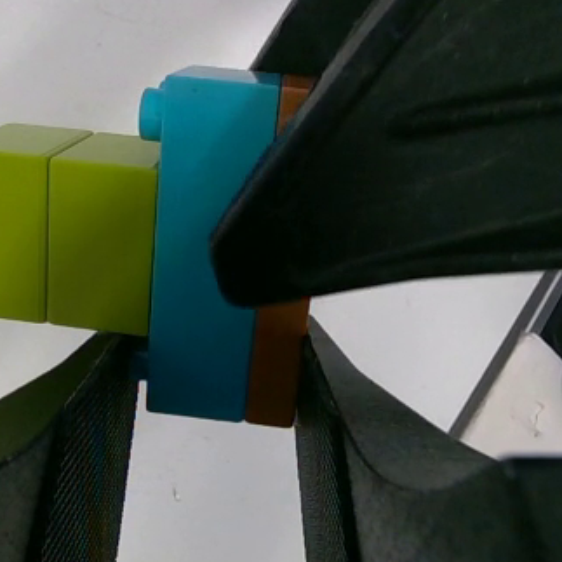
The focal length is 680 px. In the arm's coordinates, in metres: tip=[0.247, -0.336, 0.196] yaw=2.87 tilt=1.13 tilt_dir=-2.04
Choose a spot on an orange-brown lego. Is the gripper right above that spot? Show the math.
Orange-brown lego: at (282, 322)
Where the gripper would land: (215, 325)
Offset right in the picture ≈ 0.003 m
Offset up in the picture ≈ -0.001 m
Picture right, in the arm's axes = (cos(yaw), sin(yaw)) = (cos(2.87), sin(2.87)) = (-0.963, 0.268)
Picture up, in the arm's axes = (-sin(yaw), cos(yaw)) = (-0.268, -0.963)
Move = offset right * picture right + offset up * picture up = 0.003 * (-0.963, 0.268) + (-0.001) * (-0.268, -0.963) = (-0.003, 0.002) m
New position = tip + move = (0.247, -0.336) + (-0.003, 0.002) = (0.244, -0.334) m
Distance to move = sqrt((-0.003)^2 + 0.002^2) = 0.004 m
Lined up (within 0.02 m)? 0.004 < 0.02, so yes
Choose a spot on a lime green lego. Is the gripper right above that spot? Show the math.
Lime green lego: at (103, 178)
Where the gripper would land: (215, 325)
Offset right in the picture ≈ -0.031 m
Offset up in the picture ≈ 0.021 m
Picture right, in the arm's axes = (cos(yaw), sin(yaw)) = (cos(2.87), sin(2.87)) = (-0.963, 0.268)
Picture up, in the arm's axes = (-sin(yaw), cos(yaw)) = (-0.268, -0.963)
Move = offset right * picture right + offset up * picture up = -0.031 * (-0.963, 0.268) + 0.021 * (-0.268, -0.963) = (0.024, -0.029) m
New position = tip + move = (0.247, -0.336) + (0.024, -0.029) = (0.271, -0.365) m
Distance to move = sqrt(0.024^2 + (-0.029)^2) = 0.038 m
Lined up (within 0.02 m)? 0.038 >= 0.02, so no
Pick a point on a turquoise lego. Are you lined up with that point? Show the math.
Turquoise lego: at (213, 117)
Where the gripper would land: (215, 325)
Offset right in the picture ≈ -0.016 m
Offset up in the picture ≈ 0.031 m
Picture right, in the arm's axes = (cos(yaw), sin(yaw)) = (cos(2.87), sin(2.87)) = (-0.963, 0.268)
Picture up, in the arm's axes = (-sin(yaw), cos(yaw)) = (-0.268, -0.963)
Move = offset right * picture right + offset up * picture up = -0.016 * (-0.963, 0.268) + 0.031 * (-0.268, -0.963) = (0.007, -0.034) m
New position = tip + move = (0.247, -0.336) + (0.007, -0.034) = (0.254, -0.370) m
Distance to move = sqrt(0.007^2 + (-0.034)^2) = 0.035 m
Lined up (within 0.02 m)? 0.035 >= 0.02, so no
